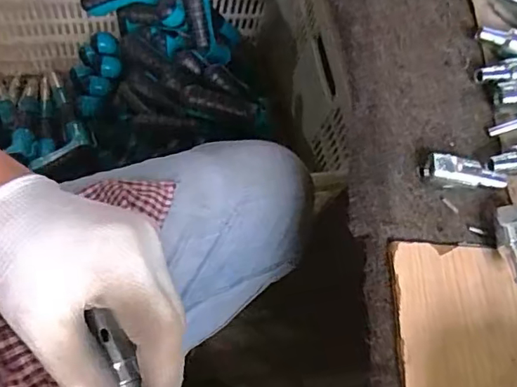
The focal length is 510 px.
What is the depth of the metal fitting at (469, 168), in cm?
34.2
